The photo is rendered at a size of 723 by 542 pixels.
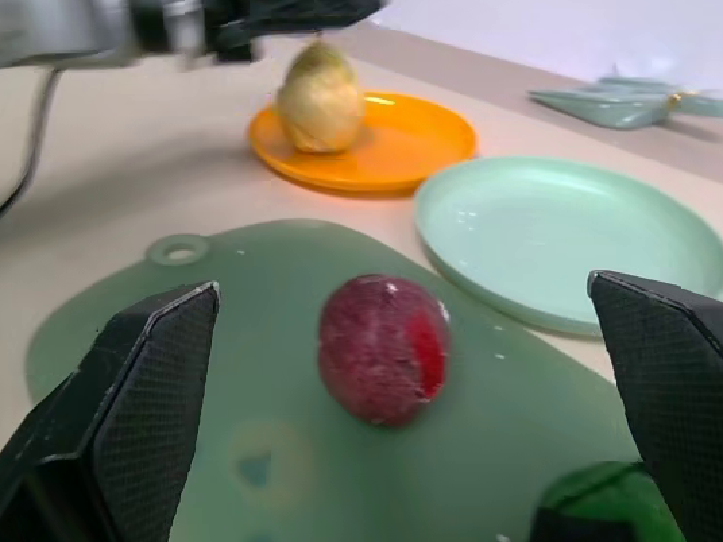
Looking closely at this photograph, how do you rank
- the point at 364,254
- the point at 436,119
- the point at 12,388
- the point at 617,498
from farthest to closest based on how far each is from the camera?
the point at 436,119 → the point at 364,254 → the point at 12,388 → the point at 617,498

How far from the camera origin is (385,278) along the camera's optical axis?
8.87 inches

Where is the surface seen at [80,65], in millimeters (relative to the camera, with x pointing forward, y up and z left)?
(300, 119, 162)

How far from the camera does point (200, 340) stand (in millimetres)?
90

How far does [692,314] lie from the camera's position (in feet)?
0.24

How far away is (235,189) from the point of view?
401 millimetres

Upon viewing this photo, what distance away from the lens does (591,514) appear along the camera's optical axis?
0.16 m

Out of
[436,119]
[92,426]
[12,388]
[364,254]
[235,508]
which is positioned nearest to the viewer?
[92,426]

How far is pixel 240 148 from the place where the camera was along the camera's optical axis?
0.46m

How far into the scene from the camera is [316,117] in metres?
0.41

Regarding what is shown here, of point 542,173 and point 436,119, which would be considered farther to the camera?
point 436,119

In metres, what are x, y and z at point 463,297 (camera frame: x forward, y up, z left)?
(0.306, -0.015, -0.058)

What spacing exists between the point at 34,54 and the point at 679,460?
326mm

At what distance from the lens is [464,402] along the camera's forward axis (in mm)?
245

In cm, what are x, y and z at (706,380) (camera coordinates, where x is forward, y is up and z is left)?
(6.9, -1.4, -4.5)

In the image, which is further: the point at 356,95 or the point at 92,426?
the point at 356,95

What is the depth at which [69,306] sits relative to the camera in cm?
28.4

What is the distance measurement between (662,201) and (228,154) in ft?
1.09

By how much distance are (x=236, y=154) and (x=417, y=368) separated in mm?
303

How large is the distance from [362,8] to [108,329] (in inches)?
12.51

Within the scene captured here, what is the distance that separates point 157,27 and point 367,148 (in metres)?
0.21

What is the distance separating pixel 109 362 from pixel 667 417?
78 mm

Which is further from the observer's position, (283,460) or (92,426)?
(283,460)
